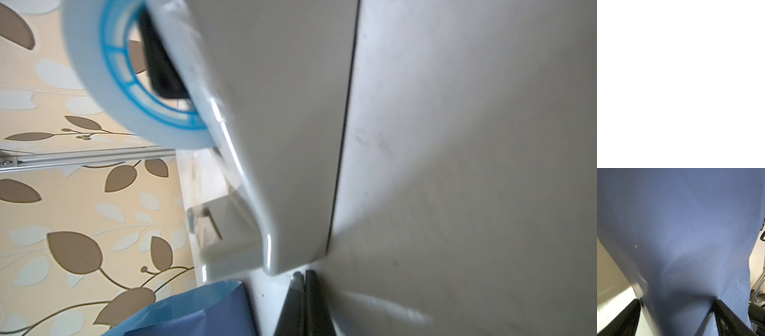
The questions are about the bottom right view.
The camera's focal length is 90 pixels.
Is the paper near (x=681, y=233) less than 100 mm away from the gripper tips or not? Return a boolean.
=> True
